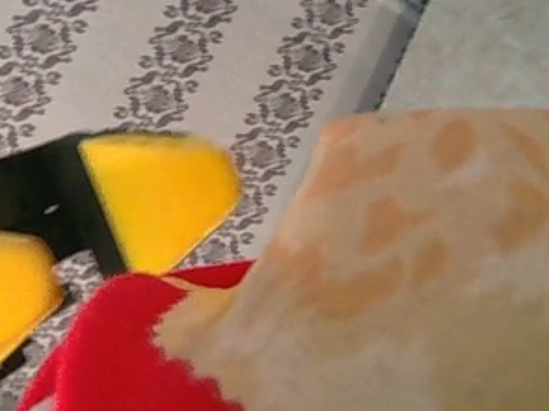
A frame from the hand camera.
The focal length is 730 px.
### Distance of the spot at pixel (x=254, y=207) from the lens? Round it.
The depth is 83 centimeters.

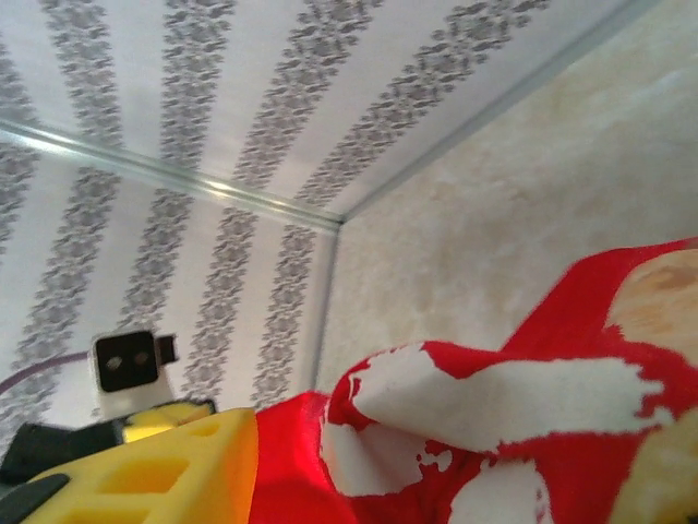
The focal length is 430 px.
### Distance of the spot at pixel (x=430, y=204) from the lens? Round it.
The depth is 58 centimeters.

